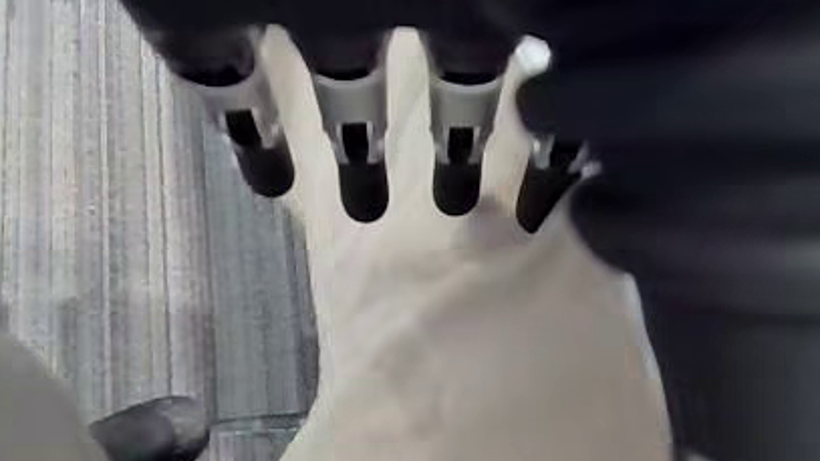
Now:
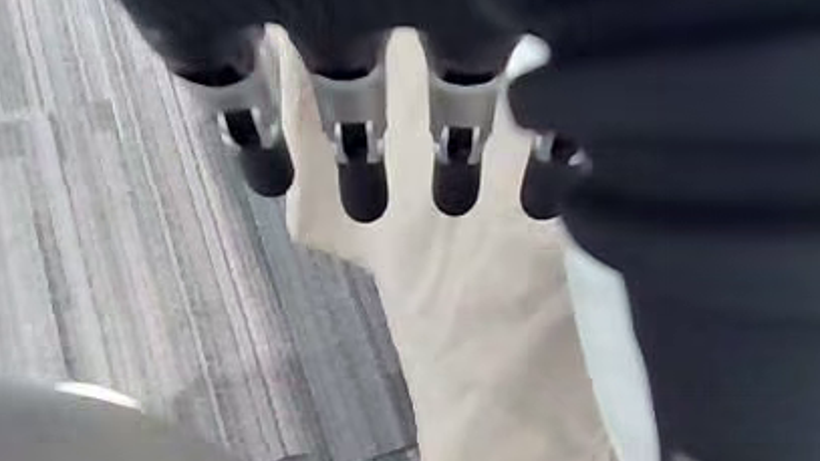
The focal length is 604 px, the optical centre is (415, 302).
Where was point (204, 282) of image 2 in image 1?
[130, 191]
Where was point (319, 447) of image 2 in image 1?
[206, 393]
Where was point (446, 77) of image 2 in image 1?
on the gripper
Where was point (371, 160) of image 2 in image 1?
on the gripper
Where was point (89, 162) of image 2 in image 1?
[39, 29]
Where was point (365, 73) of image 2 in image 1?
on the gripper
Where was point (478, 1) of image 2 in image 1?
on the gripper
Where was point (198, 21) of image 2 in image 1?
on the gripper
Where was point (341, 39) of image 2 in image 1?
on the gripper
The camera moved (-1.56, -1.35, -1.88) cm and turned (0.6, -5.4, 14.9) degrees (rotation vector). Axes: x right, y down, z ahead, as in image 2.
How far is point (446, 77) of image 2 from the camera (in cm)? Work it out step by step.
Same point in image 1: it moves with the camera, so can't triangulate
Depth ~ 11.9 cm
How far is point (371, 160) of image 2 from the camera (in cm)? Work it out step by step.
Same point in image 1: it moves with the camera, so can't triangulate
Depth ~ 15.9 cm
